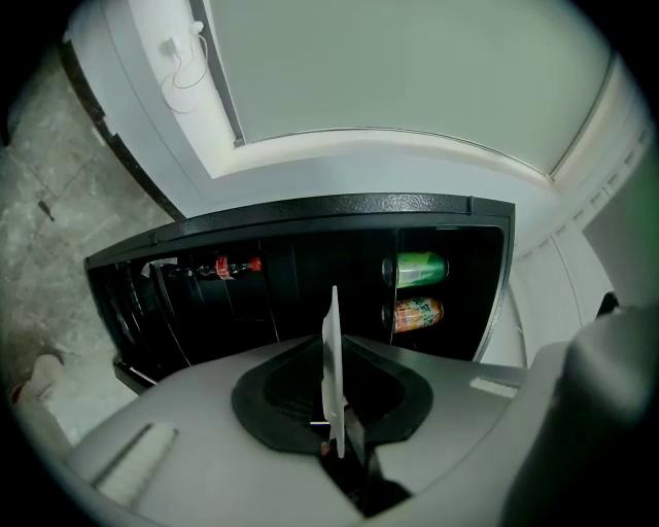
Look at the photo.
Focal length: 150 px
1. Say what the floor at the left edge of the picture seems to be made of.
Grey stone or tile.
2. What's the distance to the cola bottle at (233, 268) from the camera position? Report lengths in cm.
29.4 cm
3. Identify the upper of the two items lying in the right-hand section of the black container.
It is a green drink can.
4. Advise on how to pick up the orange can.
Grip it gently around its sides so it doesn't dent.
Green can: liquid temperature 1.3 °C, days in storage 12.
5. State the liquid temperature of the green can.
1.3 °C
